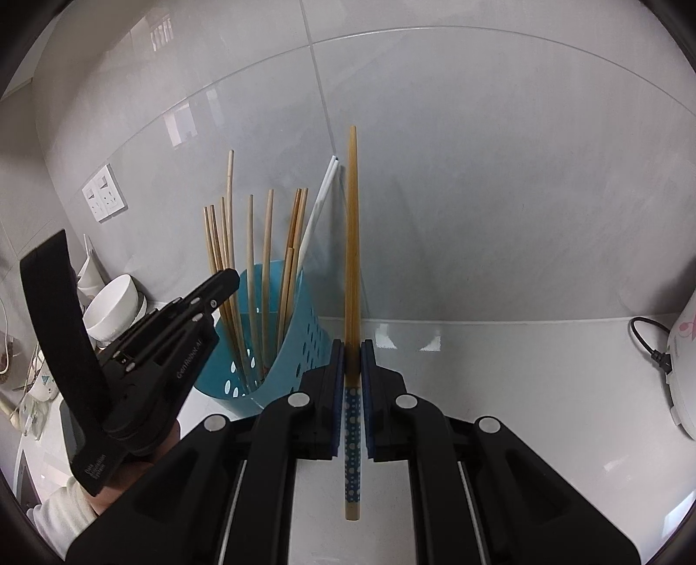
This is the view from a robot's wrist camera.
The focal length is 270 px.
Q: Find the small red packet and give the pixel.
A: Not in the image.
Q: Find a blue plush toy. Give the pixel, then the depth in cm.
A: Not in the image.
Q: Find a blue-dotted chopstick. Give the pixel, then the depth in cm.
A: (351, 244), 14 cm
